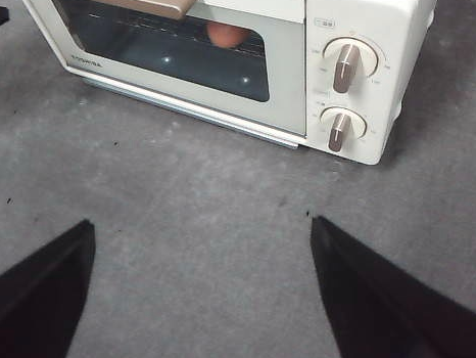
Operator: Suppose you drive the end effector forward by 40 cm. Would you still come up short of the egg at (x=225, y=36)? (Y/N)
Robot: N
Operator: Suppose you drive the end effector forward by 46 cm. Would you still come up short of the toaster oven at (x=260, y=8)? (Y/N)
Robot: N
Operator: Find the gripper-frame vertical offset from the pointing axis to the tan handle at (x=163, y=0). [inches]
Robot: You'd move 1.3 in up.
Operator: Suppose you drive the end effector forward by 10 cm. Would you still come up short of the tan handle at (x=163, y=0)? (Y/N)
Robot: Y
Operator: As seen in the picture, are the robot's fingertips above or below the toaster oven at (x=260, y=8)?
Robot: In the picture, the robot's fingertips are below the toaster oven at (x=260, y=8).
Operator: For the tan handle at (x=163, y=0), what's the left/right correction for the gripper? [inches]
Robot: Best guess: 1.1 in left.
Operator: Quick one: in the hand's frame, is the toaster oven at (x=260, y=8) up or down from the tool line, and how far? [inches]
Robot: The gripper should go 1.2 in up.
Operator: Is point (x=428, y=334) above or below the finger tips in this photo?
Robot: Point (x=428, y=334) appears below the finger tips in the photo.
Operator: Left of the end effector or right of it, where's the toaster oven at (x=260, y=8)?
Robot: From what I can see, right.
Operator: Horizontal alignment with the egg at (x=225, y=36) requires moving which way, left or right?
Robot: Right.
